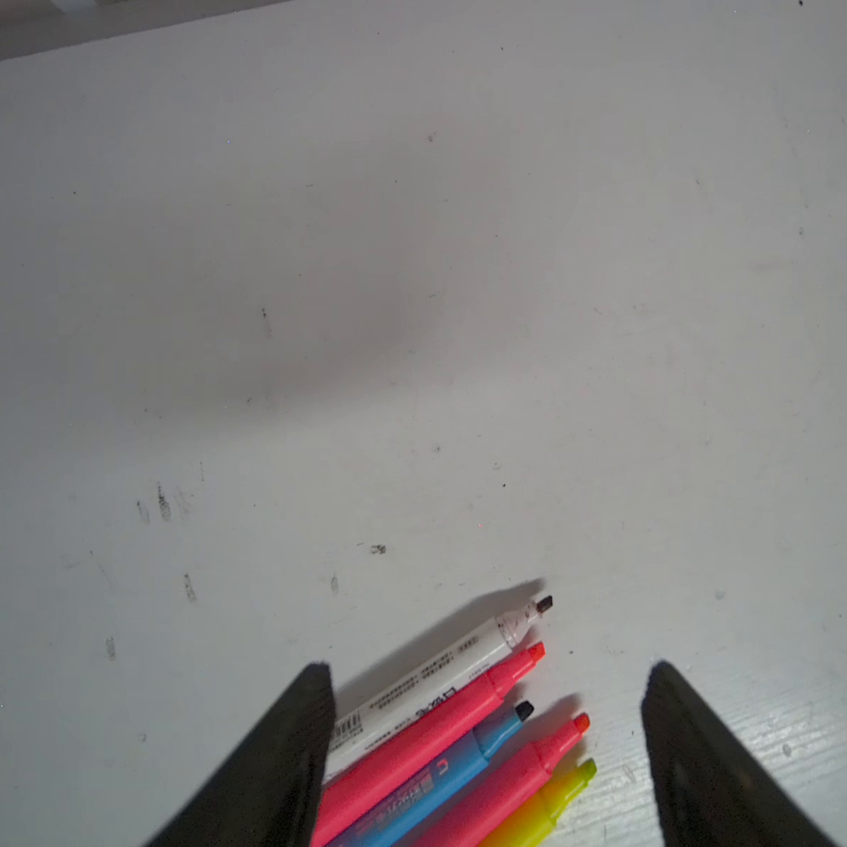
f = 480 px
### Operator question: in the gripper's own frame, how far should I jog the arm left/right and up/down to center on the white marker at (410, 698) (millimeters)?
Left 29 millimeters, then down 100 millimeters

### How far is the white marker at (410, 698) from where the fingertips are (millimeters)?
123 millimeters

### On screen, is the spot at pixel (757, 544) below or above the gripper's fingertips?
Above

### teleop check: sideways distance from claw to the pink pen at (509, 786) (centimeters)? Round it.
Right 1 centimeter

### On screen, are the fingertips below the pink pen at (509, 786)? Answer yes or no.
No

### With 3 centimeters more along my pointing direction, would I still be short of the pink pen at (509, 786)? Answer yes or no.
Yes

